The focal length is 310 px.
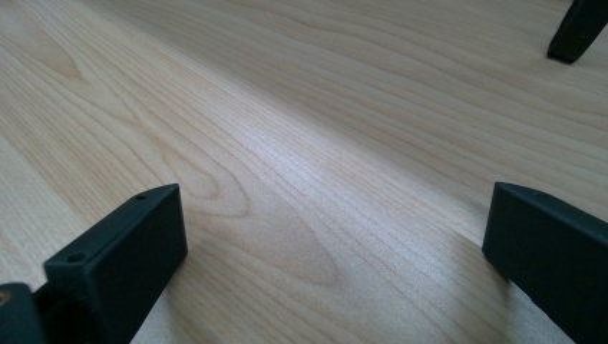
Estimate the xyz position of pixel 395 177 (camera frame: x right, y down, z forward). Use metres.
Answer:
(0.038, 0.002, 0.130)

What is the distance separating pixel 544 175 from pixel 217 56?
0.17m

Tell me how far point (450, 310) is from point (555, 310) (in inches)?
1.33

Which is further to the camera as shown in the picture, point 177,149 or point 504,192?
point 177,149

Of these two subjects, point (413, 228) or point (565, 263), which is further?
point (413, 228)

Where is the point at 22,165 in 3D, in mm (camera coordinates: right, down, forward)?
(-120, -3, 132)

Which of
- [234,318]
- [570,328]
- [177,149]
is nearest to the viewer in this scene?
[570,328]

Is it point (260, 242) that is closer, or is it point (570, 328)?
point (570, 328)

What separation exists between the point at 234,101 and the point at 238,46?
0.164ft

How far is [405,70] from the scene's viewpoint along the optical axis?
17.4cm

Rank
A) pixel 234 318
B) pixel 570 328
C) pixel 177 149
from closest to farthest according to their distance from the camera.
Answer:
pixel 570 328
pixel 234 318
pixel 177 149

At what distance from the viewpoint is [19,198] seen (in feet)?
0.40

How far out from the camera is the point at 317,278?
0.343 ft

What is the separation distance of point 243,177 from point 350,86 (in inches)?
3.04

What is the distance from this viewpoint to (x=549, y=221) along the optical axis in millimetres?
69

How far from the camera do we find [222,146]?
139 mm

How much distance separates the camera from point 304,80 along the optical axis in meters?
0.17

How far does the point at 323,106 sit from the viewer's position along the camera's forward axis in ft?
0.51

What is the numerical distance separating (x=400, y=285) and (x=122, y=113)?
146 millimetres

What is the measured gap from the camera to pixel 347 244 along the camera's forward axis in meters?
0.11

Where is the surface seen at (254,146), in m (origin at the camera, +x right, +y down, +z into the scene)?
(-0.022, -0.011, 0.139)

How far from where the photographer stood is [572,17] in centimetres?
15.9

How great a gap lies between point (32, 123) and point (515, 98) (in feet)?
0.79
